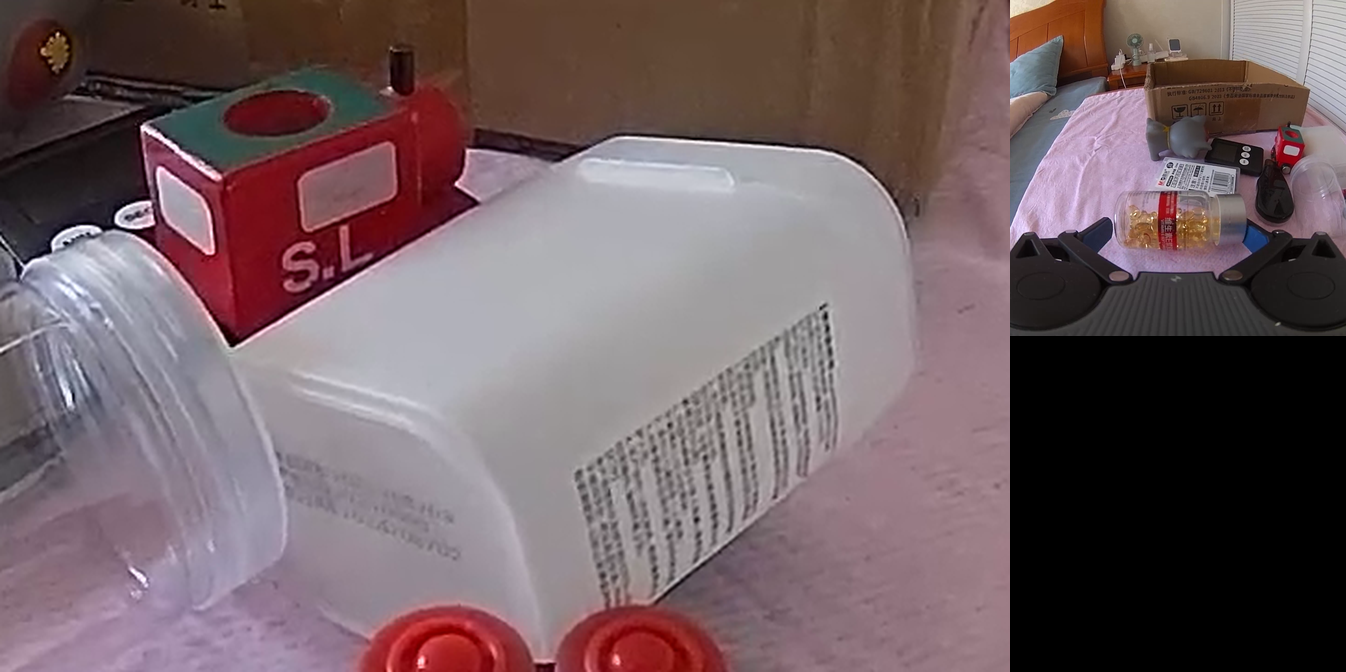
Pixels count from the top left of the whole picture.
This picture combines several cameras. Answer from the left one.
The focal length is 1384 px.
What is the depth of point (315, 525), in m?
0.174
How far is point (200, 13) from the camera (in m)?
0.291
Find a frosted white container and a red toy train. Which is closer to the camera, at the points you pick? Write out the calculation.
Frosted white container: pixel (610, 378), depth ≈ 16.4 cm
Red toy train: pixel (302, 202), depth ≈ 20.2 cm
Depths: 16.4 < 20.2
Closer: frosted white container
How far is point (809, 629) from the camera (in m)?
0.195
